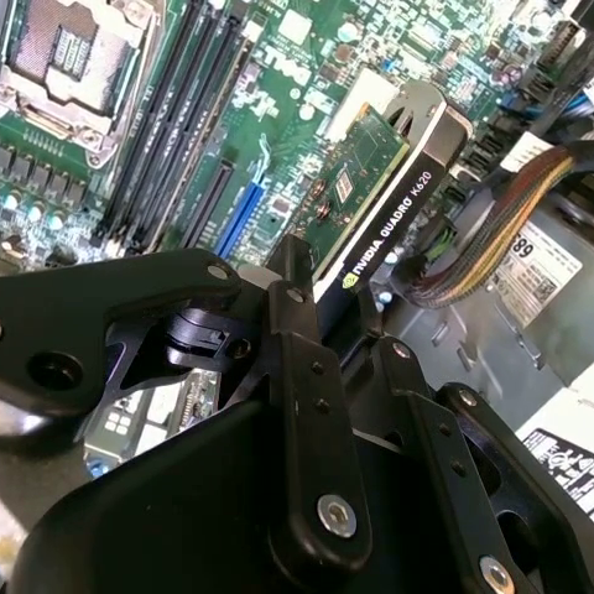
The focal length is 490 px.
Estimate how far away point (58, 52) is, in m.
0.250
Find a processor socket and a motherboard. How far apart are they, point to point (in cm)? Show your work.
Processor socket: pixel (76, 55), depth: about 25.1 cm
Motherboard: pixel (82, 130), depth: about 26.7 cm
Offset across the image: about 3.4 cm
Depth offset = 26.7 - 25.1 = 1.6 cm
Distance = sqrt(offset across the image^2 + depth offset^2) = sqrt(3.4^2 + 1.6^2) = 3.8 cm
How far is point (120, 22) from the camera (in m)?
0.244
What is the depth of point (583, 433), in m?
0.201
